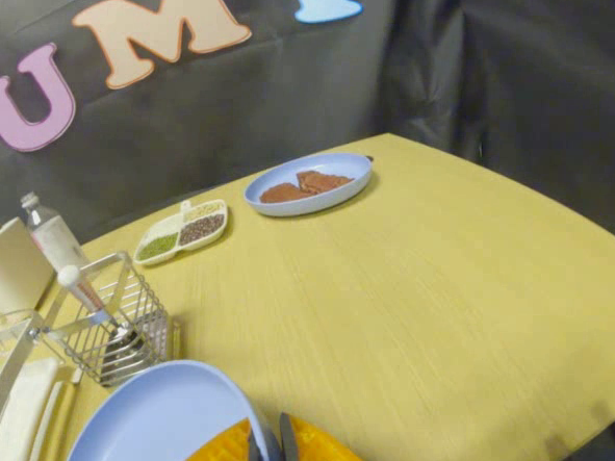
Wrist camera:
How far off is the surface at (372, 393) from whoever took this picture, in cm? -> Approximately 20.0 centimeters
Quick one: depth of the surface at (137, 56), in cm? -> Approximately 63.4 centimeters
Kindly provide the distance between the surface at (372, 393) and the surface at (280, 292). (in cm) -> Approximately 15.2 centimeters
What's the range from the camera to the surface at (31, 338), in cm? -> Approximately 23.1 centimeters
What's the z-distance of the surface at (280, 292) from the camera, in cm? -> Approximately 32.3 centimeters
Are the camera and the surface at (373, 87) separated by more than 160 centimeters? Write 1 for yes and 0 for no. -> 0
